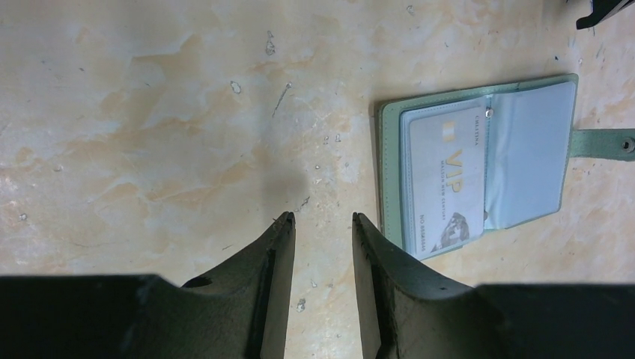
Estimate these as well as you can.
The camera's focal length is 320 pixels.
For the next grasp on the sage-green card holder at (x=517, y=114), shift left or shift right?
Right
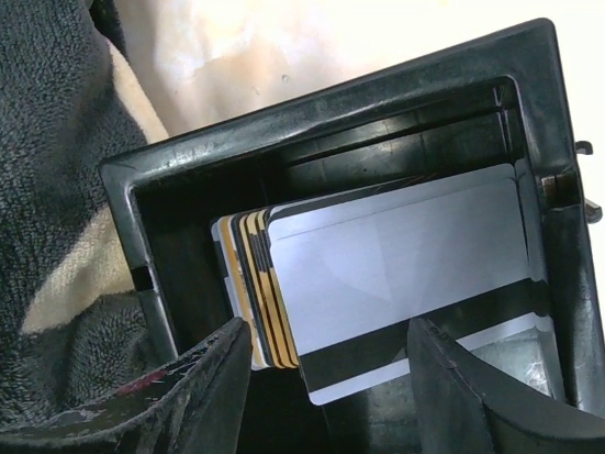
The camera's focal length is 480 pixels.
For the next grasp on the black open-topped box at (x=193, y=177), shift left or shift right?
Left
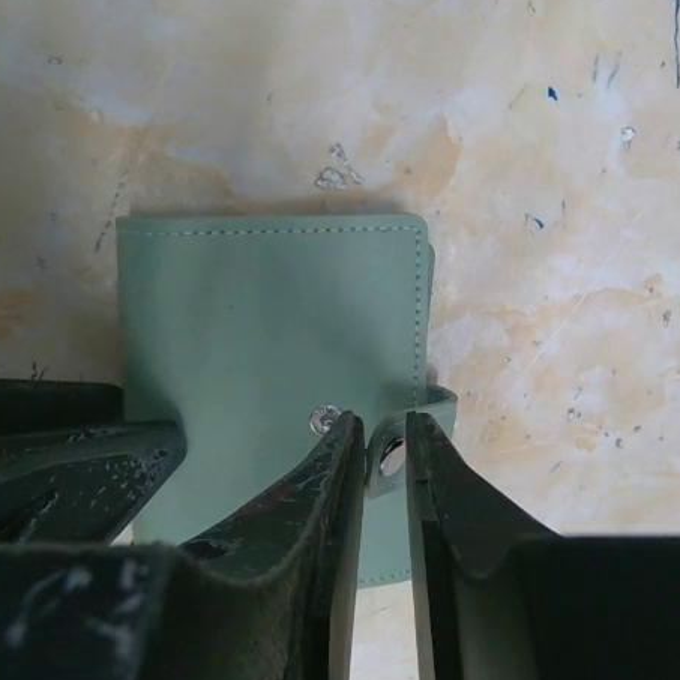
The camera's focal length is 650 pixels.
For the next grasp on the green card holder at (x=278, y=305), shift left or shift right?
Left
